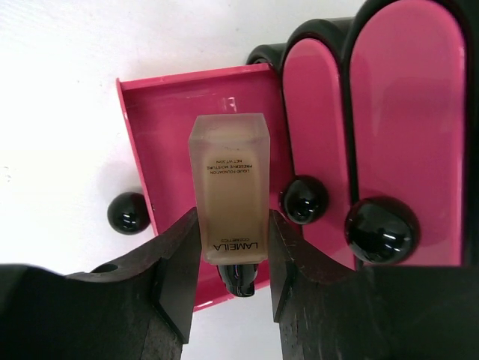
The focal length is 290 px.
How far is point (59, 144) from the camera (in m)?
0.20
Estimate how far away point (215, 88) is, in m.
0.23
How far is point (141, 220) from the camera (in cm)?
19.7
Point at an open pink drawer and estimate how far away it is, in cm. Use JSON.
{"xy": [168, 112], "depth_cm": 22.0}
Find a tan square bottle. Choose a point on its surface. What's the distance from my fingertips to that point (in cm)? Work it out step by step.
Where the fingertips would meet: pixel (234, 215), depth ≈ 14.9 cm
Tan square bottle: pixel (229, 184), depth ≈ 12.1 cm
Forward = object depth − fingertip depth = 12.1 − 14.9 = -2.8 cm
Right of the fingertips ≈ -0.1 cm
Down from the fingertips ≈ -1.7 cm
Straight-line distance = √(forward² + right² + down²) = √((-2.8)² + (-0.1)² + (-1.7)²) = 3.3 cm
